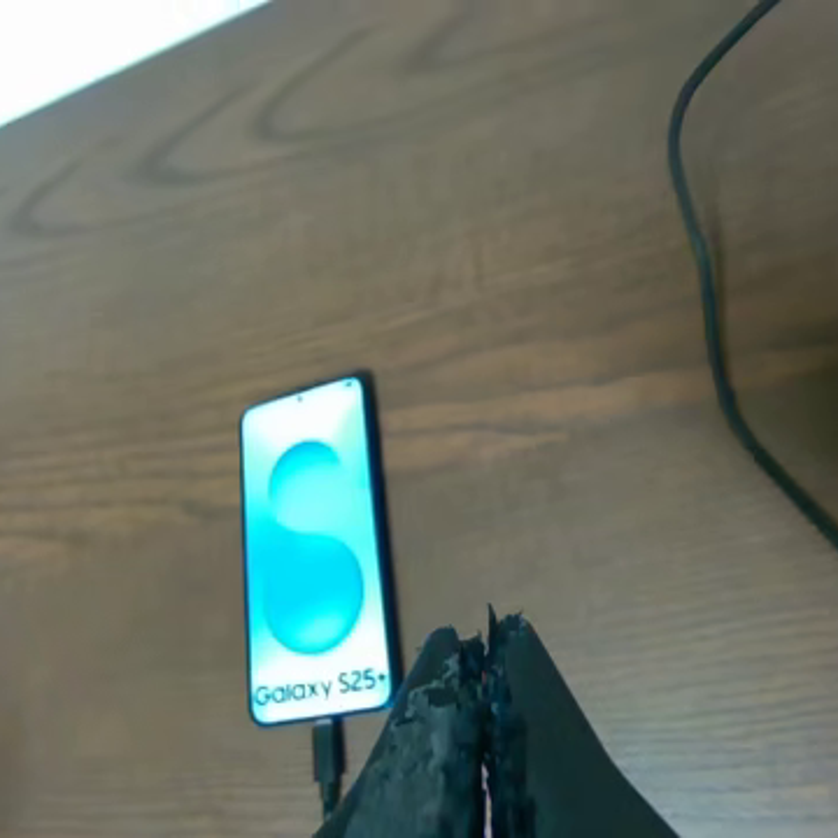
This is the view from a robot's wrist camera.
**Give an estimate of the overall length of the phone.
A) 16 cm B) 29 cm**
A)

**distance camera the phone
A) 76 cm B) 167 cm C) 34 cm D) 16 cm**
C)

